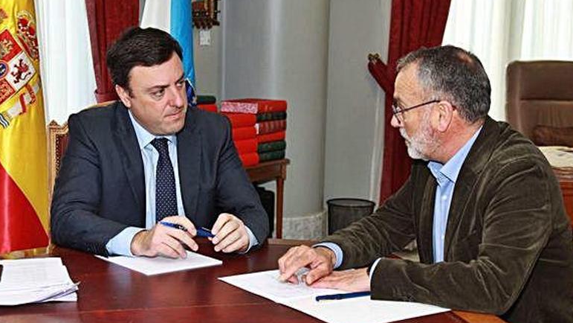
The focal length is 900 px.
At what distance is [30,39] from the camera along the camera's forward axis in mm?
3568

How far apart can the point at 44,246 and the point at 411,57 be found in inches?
78.7

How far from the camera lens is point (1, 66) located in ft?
11.4

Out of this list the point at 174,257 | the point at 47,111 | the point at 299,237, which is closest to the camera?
the point at 174,257

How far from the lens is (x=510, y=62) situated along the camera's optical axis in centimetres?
564

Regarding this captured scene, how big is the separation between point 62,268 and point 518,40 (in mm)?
4982

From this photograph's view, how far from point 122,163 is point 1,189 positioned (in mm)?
958

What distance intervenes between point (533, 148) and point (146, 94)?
1.20m

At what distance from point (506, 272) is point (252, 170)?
123 inches

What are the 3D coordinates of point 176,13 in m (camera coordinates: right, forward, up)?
(-0.51, 4.20, 0.69)

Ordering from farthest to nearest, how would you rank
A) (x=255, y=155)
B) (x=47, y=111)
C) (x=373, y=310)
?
(x=255, y=155) > (x=47, y=111) > (x=373, y=310)

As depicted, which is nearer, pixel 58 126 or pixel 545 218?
pixel 545 218

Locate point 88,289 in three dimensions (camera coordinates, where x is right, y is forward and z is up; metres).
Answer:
(-0.45, 2.03, -0.29)

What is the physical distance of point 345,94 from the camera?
248 inches

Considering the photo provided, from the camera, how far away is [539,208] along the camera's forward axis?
2.04 metres

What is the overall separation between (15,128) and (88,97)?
2.96 feet

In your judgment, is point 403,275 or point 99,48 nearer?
point 403,275

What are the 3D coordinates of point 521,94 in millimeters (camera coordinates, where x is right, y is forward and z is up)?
(1462, 5601, 419)

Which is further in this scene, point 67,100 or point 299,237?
point 299,237

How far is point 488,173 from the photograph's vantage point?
2.13 m

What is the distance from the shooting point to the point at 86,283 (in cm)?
208

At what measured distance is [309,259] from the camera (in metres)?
2.18

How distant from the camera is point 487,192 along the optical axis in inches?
83.0
